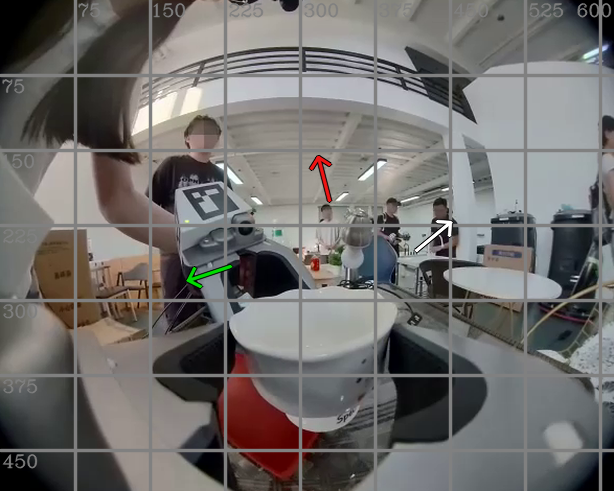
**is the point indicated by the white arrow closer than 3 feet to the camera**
No

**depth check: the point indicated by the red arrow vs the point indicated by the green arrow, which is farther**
The point indicated by the red arrow

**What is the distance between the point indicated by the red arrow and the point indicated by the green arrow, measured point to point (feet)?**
12.0 feet

